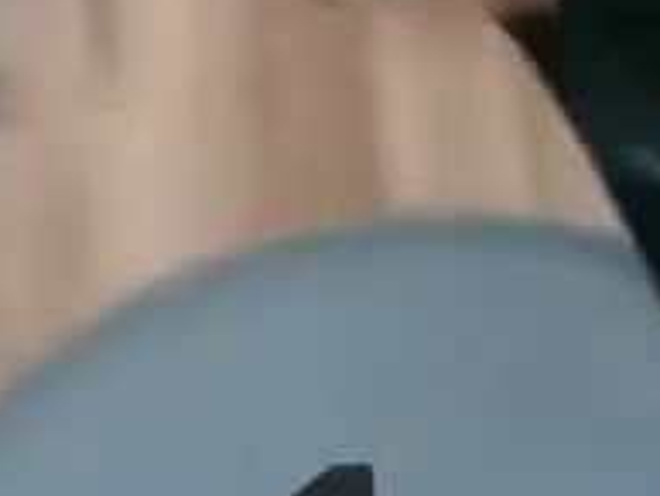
Operator: Estimate, in the real 3D scene, the distance from the point at column 189, row 90 to the point at column 330, row 381.
Robot: About 0.185 m
Operator: Estimate, in the real 3D scene, the distance from the point at column 432, row 152 to the point at column 463, row 484.
Robot: About 0.189 m
Operator: Estimate, in the real 3D scene, the distance from the point at column 487, row 128 to the point at column 606, row 165.
Robot: About 0.190 m
